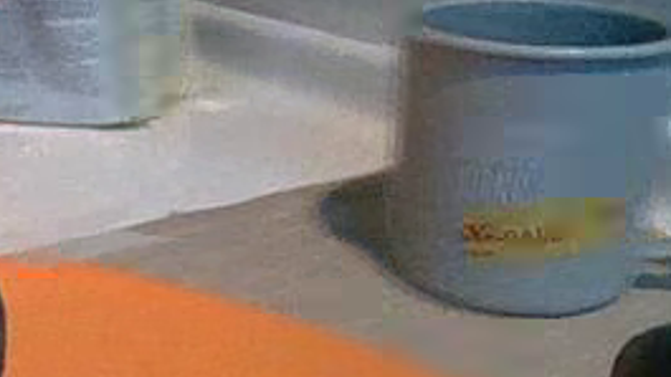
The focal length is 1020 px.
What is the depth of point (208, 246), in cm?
35.8
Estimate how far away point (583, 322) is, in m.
0.31
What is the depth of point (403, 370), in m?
0.25
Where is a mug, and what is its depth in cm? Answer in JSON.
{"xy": [533, 99], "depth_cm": 27.8}
